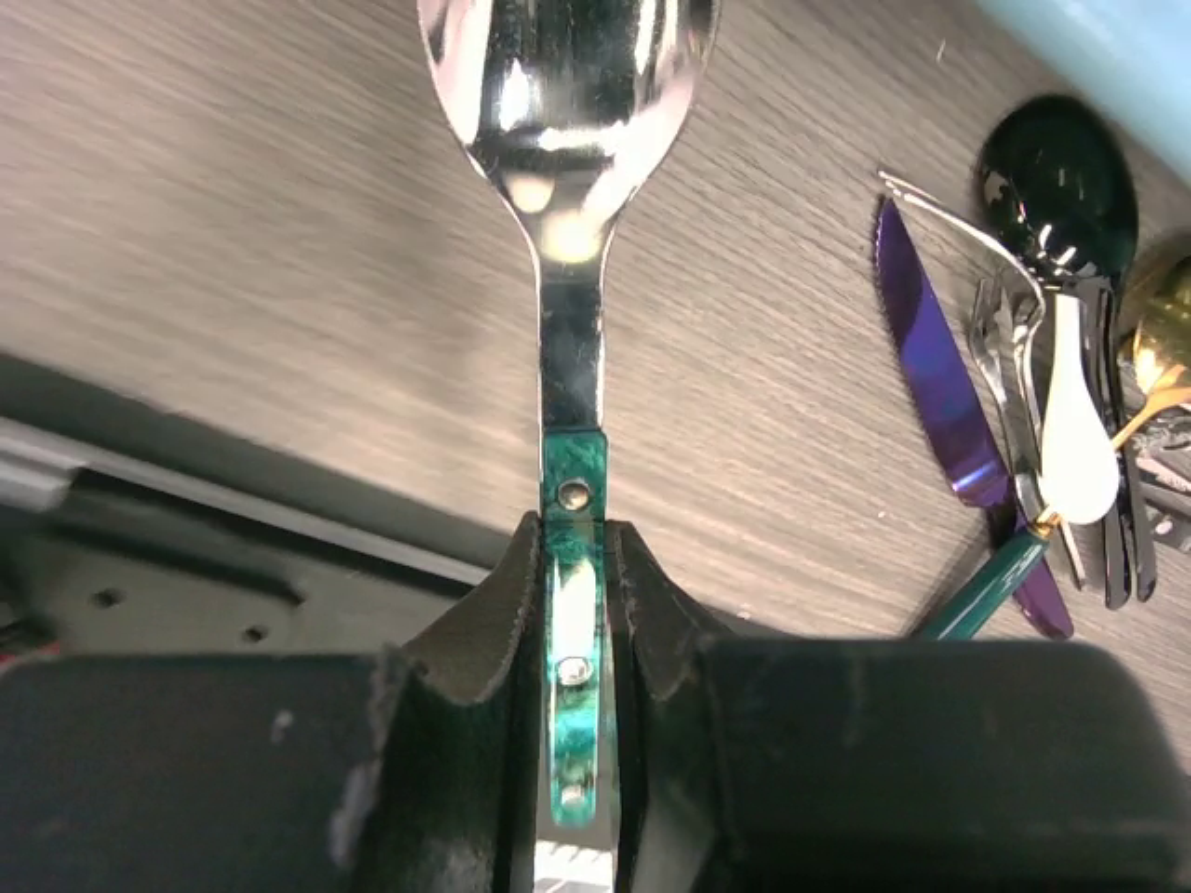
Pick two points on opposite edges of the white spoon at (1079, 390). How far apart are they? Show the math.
Actual size ≈ 6.8 cm
Edge pixels: (1079, 317), (1079, 523)
Apparent size = 523 - 317 = 206 px
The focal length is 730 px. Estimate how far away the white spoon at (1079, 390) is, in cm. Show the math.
Depth = focal length · actual size / apparent size = 730 · 6.8 / 206 = 24.1 cm
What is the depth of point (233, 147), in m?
0.164
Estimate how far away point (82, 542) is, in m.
0.204
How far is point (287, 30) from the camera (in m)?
0.155
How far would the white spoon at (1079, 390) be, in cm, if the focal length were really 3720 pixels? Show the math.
Depth = focal length · actual size / apparent size = 3720 · 6.8 / 206 = 122.8 cm
